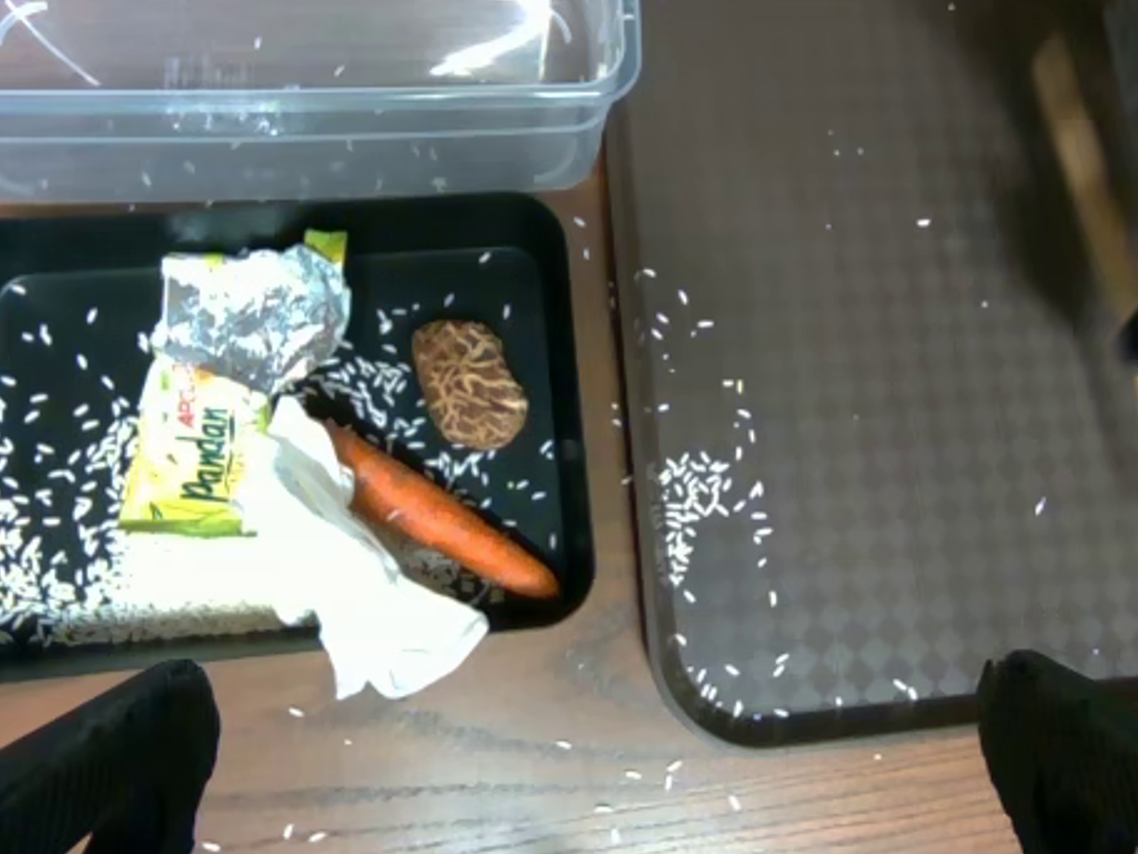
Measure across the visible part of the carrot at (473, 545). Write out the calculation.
Real size ≈ 9.8 cm
Edge pixels: (355, 474), (556, 596)
Size in the image = √((556 - 355)² + (596 - 474)²) = 235 px
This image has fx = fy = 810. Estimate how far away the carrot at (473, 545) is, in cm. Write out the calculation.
Depth = focal length · real size / size in the image = 810 · 9.8 / 235 = 33.8 cm
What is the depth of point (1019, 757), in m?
0.088
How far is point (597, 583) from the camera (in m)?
0.364
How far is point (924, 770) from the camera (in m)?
0.361
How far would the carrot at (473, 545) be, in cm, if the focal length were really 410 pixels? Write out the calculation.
Depth = focal length · real size / size in the image = 410 · 9.8 / 235 = 17.1 cm
